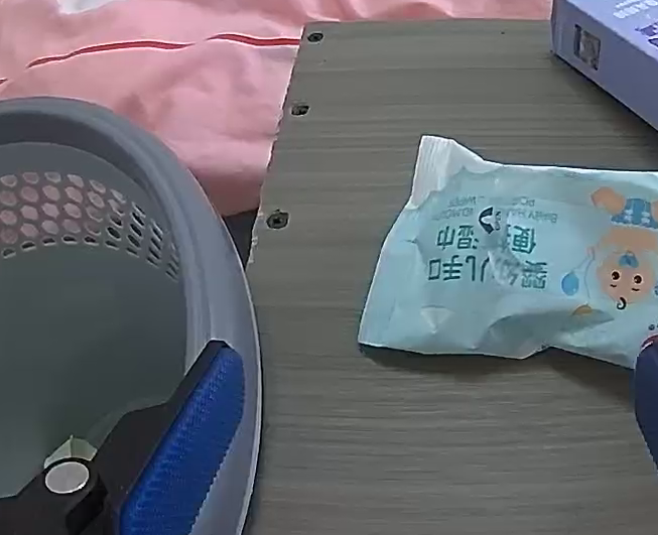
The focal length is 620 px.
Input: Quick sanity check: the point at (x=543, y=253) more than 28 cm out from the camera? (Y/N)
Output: N.
